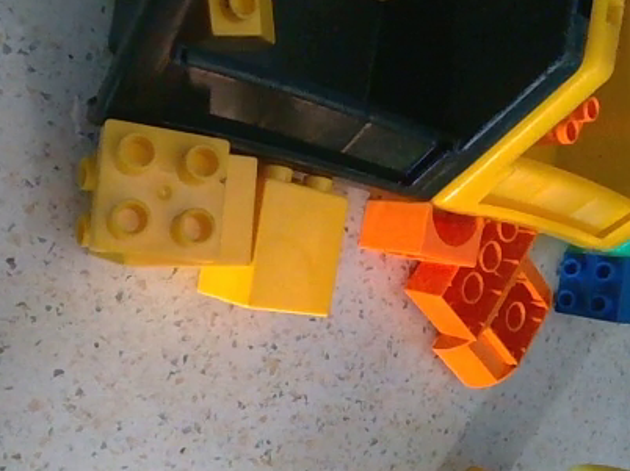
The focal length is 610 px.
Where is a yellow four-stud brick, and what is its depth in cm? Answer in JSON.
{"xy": [166, 193], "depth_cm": 15.0}
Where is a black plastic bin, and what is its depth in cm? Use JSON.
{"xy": [292, 115], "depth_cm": 17.1}
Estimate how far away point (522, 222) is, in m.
0.24
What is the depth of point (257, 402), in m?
0.22
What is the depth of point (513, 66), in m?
0.18
